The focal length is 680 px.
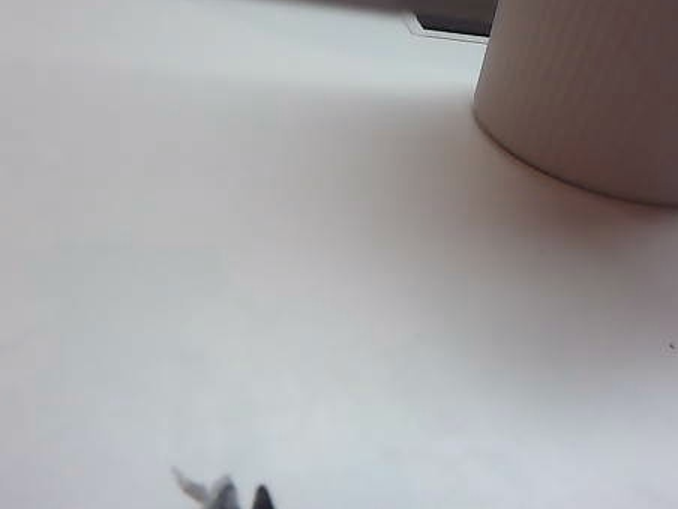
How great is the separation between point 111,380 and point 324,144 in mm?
229

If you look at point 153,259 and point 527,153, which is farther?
point 527,153

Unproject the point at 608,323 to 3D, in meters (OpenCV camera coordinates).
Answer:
(0.135, 0.034, 0.349)

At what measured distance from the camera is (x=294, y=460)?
0.250m

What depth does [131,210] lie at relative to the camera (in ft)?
1.145

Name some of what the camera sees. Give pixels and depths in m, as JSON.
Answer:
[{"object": "bare table", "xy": [122, 254], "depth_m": 0.321}, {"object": "trash can", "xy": [638, 44], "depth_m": 0.391}]

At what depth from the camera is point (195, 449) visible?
24.6 centimetres

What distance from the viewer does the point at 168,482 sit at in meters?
0.234

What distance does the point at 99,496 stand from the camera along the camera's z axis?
0.225 metres

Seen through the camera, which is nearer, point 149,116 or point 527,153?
point 149,116

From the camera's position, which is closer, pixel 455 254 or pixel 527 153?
pixel 455 254

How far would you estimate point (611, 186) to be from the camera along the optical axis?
17.69 inches

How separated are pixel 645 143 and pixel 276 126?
0.757 ft

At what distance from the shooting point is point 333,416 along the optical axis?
0.883ft

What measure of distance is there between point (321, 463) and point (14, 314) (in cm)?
14.1

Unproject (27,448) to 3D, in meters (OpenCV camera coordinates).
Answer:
(-0.107, 0.067, 0.234)

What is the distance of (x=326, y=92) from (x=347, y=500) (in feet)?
1.100

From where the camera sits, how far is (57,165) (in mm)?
368
